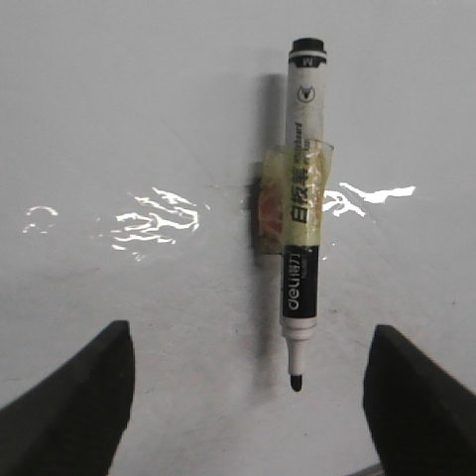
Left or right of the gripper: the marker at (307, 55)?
right

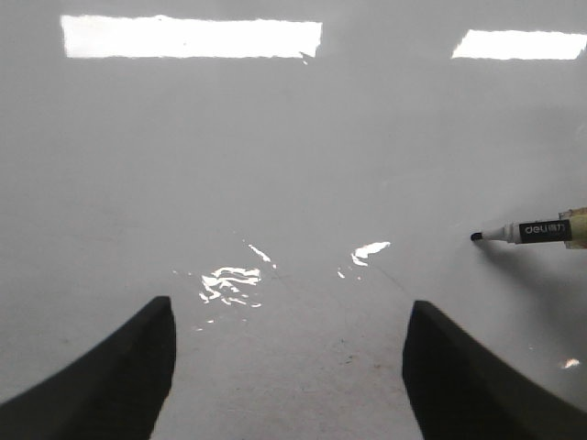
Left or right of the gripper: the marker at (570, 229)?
right

